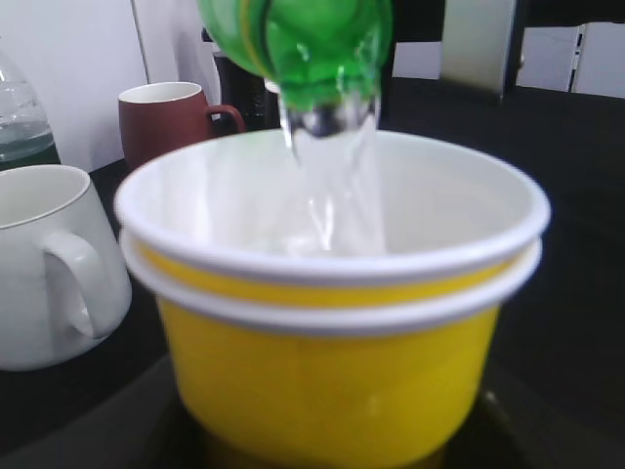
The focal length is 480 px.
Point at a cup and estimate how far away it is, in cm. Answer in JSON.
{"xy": [63, 285], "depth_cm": 24.4}
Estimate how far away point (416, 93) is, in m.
0.675
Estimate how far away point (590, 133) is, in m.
0.515
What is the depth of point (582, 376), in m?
0.237
